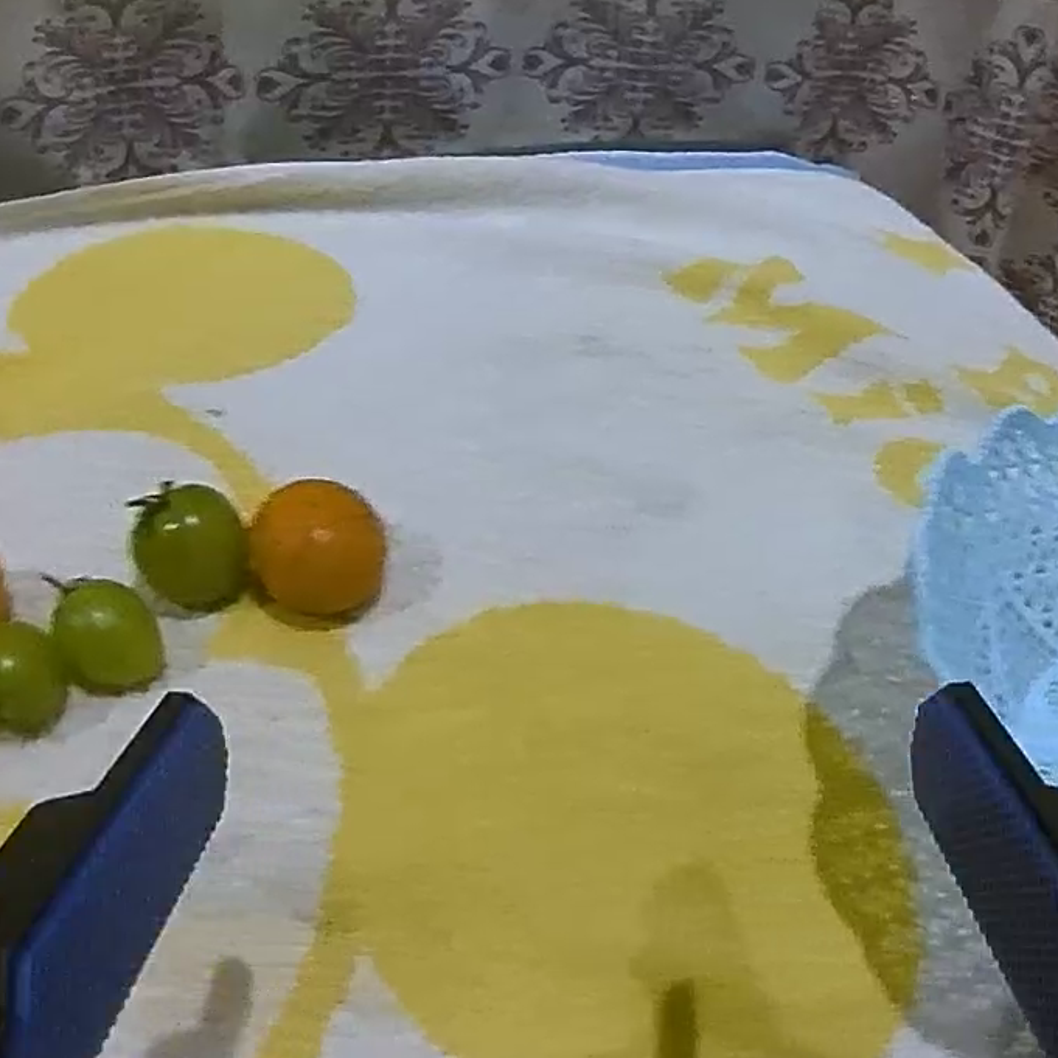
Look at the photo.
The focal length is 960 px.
[request] I'm wondering whether the orange fruit at pixel column 314, row 536 is less wide than 6.6 cm. Yes or no?
[reply] yes
[request] distance from camera to the cloth at pixel column 574, row 1047? (Unit: centimeters) No need to be exact.
[reply] 17 cm
